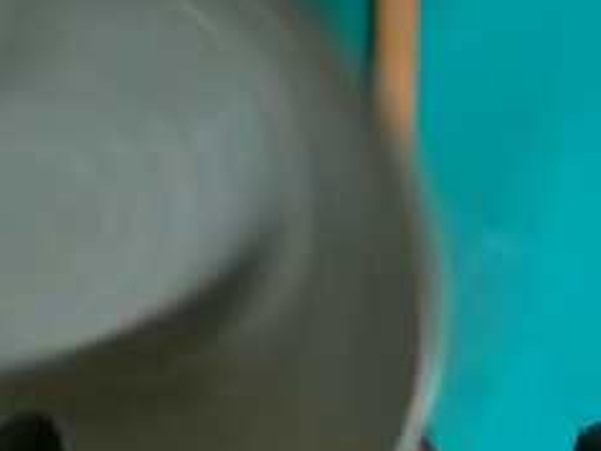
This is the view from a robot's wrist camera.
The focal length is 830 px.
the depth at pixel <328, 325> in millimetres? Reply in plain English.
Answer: In camera coordinates, pixel <328, 325> has a depth of 142 mm.
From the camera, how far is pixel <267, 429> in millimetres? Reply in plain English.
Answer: From the viewpoint of this photo, pixel <267, 429> is 144 mm away.
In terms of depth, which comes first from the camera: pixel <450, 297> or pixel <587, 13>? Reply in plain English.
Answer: Of pixel <587, 13> and pixel <450, 297>, the one nearer the lens is pixel <587, 13>.
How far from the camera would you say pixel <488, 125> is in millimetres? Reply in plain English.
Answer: The range from the camera to pixel <488, 125> is 151 mm.
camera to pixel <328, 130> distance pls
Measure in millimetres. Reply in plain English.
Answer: The depth at pixel <328, 130> is 139 mm.
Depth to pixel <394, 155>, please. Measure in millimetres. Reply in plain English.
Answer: In camera coordinates, pixel <394, 155> has a depth of 140 mm.
